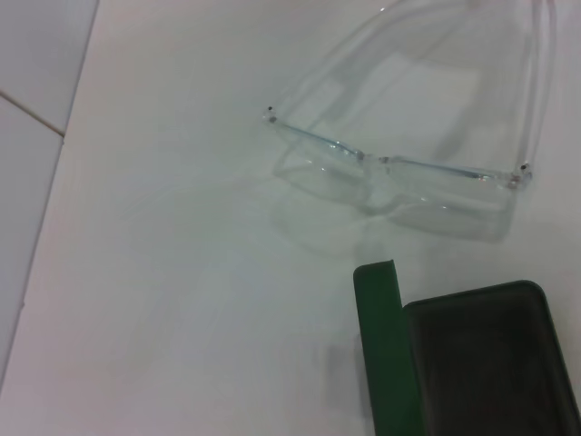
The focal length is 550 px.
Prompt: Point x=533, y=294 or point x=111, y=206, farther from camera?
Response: Point x=111, y=206

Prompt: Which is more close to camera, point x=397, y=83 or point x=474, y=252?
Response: Point x=474, y=252

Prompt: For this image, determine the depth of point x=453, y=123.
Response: 303 mm

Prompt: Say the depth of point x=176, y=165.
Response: 384 mm

